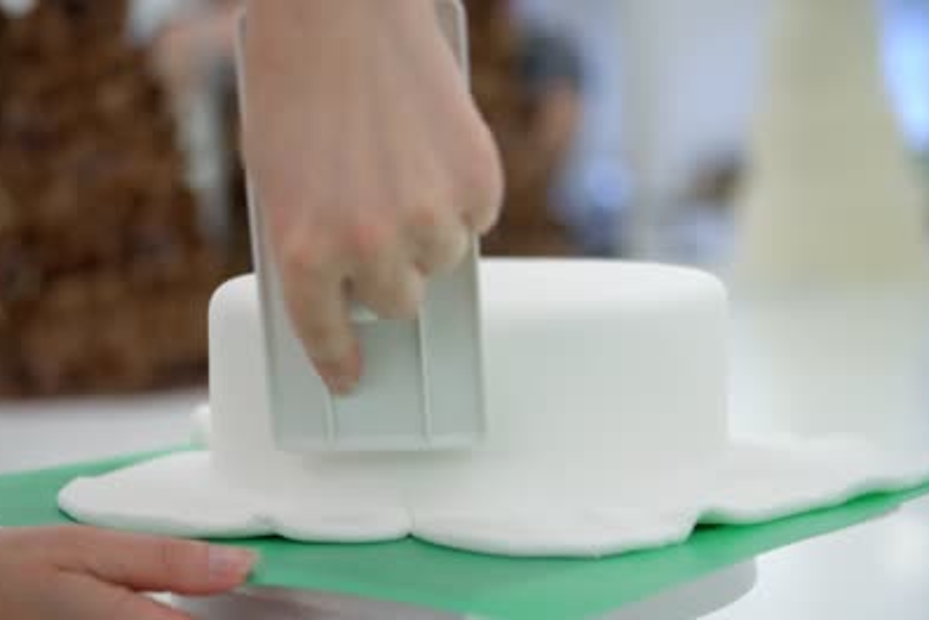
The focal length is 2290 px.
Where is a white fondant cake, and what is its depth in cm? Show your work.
Location: (545, 388)
Opposite edges: (217, 421), (723, 360)
Size in the image = sqrt((723 - 217)**2 + (421 - 360)**2) = 510 px
True size ~ 20.5 cm
Distance from the camera = focal length * true size / size in the image = 2290 * 20.5 / 510 = 92.0 cm
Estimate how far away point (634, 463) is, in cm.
91.8
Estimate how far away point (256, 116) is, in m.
0.825
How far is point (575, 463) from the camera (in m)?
0.908
